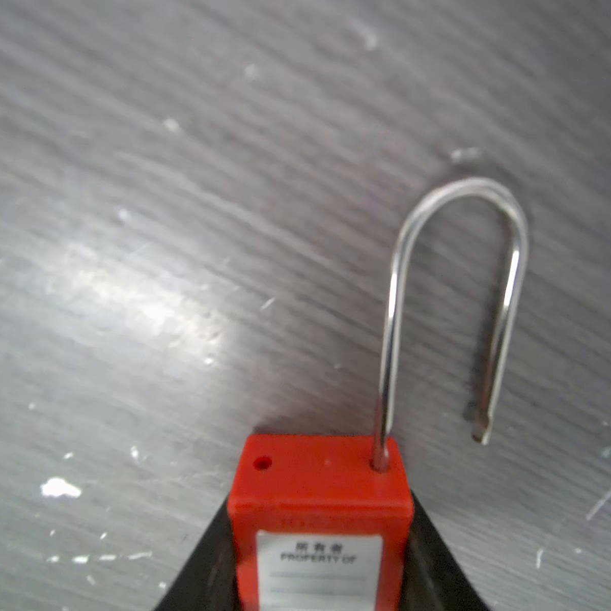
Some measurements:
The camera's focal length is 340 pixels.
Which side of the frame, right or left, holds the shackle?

Right

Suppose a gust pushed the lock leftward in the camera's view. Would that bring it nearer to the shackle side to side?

No

